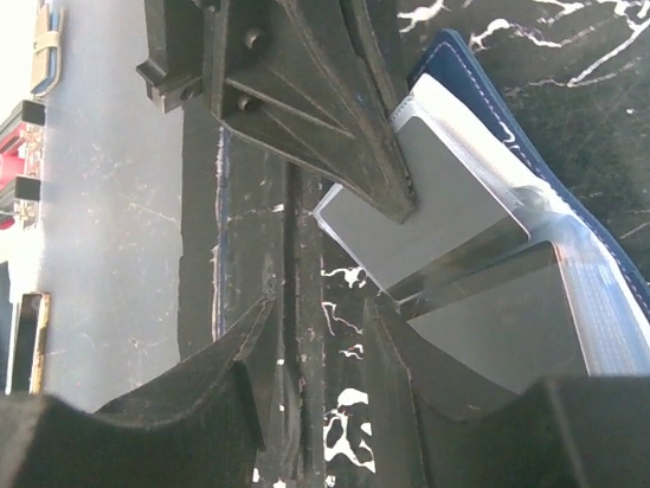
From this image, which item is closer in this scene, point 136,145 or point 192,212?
point 192,212

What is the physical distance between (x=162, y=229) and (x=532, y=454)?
422 mm

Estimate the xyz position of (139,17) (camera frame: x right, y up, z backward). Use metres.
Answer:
(-0.186, 0.227, -0.511)

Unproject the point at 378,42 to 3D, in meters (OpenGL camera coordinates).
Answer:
(0.016, 0.062, -0.158)

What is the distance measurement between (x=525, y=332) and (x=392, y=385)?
0.098 metres

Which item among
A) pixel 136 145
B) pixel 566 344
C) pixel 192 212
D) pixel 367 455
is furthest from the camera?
pixel 136 145

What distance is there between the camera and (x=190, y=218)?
15.69 inches

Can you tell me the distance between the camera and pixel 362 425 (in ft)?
0.854

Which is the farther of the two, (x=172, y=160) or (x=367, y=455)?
(x=172, y=160)

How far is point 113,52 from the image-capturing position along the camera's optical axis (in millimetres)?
551

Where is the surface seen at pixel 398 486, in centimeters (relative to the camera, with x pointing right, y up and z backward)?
(1.1, -3.5, -7.5)

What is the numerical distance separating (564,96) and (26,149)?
0.764 metres

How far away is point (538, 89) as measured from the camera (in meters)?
0.213

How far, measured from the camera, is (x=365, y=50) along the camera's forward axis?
15.9cm

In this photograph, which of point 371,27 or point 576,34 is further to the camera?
point 576,34

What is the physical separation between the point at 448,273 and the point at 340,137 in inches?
2.51

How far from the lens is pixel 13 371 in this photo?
0.648 m

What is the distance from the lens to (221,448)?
63 mm

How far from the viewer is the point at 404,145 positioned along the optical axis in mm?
172

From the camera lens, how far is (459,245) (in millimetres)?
180

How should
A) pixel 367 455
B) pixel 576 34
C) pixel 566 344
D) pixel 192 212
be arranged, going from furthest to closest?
1. pixel 192 212
2. pixel 367 455
3. pixel 576 34
4. pixel 566 344

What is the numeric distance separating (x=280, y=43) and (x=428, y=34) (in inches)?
4.72

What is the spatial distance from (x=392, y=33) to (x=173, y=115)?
31.4 centimetres
